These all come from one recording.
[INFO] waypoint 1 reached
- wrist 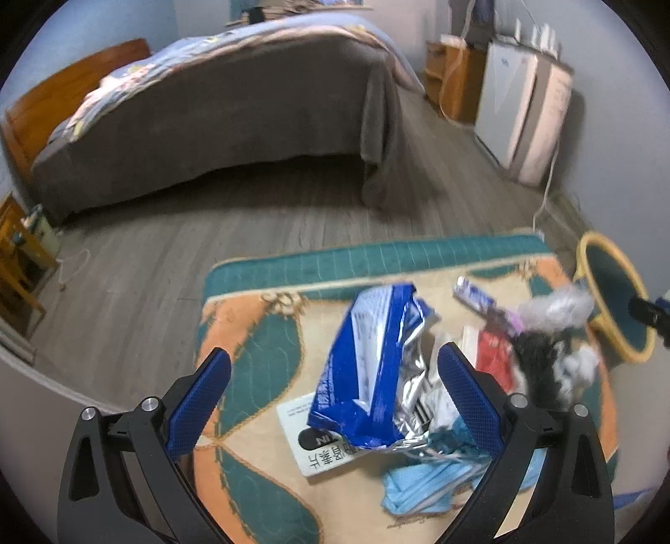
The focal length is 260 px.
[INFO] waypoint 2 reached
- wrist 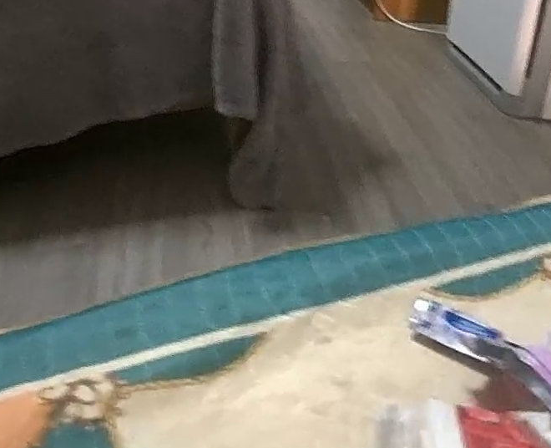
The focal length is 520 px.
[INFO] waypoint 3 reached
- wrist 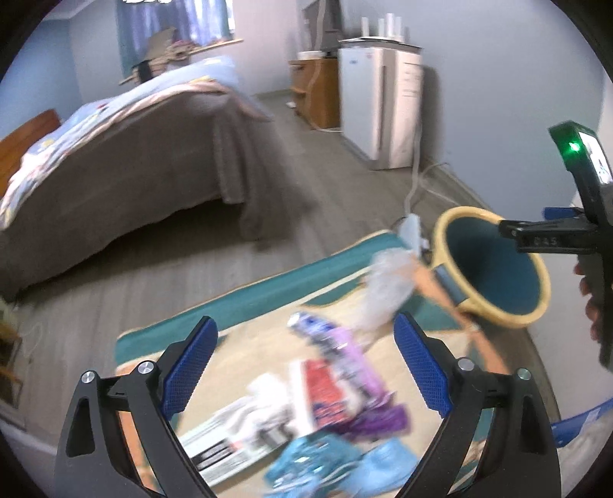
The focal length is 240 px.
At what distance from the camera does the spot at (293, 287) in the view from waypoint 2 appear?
311 millimetres
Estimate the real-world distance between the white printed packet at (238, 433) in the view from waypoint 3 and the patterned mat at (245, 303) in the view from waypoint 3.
173 millimetres
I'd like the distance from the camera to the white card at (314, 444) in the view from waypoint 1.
180 millimetres
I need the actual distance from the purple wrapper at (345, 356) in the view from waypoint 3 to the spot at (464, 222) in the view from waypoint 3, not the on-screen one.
356 millimetres
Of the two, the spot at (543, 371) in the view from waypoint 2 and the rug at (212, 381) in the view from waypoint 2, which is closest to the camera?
the spot at (543, 371) in the view from waypoint 2
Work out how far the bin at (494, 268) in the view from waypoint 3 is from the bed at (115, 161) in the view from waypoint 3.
1041 millimetres
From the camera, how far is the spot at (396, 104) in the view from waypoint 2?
1045 millimetres
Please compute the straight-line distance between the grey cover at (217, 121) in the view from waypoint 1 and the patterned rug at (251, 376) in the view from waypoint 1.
685 millimetres
